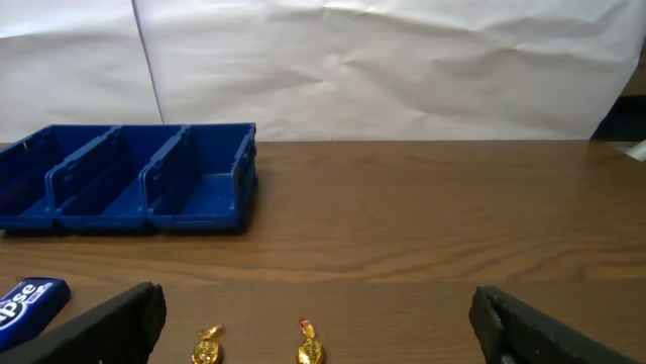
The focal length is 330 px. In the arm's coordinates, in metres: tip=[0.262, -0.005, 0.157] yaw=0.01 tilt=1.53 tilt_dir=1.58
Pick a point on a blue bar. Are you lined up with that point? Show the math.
Blue bar: pixel (24, 302)
Spot straight below the gripper: below the picture
Gap right in the picture ≈ -0.249 m
Gap up in the picture ≈ 0.107 m
Picture right, in the arm's axes = (cos(yaw), sin(yaw)) = (cos(0.01), sin(0.01)) = (1.000, 0.010)
Picture up, in the arm's axes = (-sin(yaw), cos(yaw)) = (-0.010, 1.000)
Move = gap right · picture right + gap up · picture up = -0.249 · (1.000, 0.010) + 0.107 · (-0.010, 1.000) = (-0.250, 0.105) m
New position = tip + move = (0.262, -0.005) + (-0.250, 0.105) = (0.012, 0.100) m
Distance to move = √((-0.250)² + 0.105²) = 0.271 m
Lined up (within 0.02 m)? 0.271 ≥ 0.02, so no
